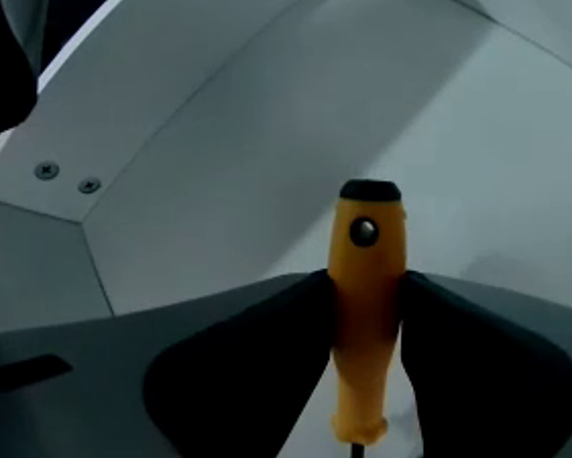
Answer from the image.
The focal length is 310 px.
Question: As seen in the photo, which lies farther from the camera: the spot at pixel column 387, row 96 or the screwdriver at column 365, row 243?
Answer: the spot at pixel column 387, row 96

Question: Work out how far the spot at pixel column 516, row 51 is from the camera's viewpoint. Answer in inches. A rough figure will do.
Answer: 4 in

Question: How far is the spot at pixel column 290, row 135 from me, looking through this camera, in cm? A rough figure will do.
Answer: 16 cm

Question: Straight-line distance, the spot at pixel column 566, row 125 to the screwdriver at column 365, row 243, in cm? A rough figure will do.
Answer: 11 cm

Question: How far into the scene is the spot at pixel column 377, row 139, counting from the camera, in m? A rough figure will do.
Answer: 0.14 m

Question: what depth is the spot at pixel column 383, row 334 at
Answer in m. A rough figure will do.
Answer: 0.11 m

